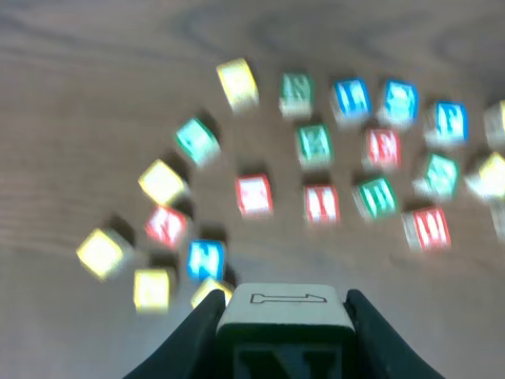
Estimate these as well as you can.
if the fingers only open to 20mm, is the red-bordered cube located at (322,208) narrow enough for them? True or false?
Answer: false
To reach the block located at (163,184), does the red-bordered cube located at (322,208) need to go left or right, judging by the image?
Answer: left
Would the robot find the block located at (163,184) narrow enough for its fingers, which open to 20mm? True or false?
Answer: false
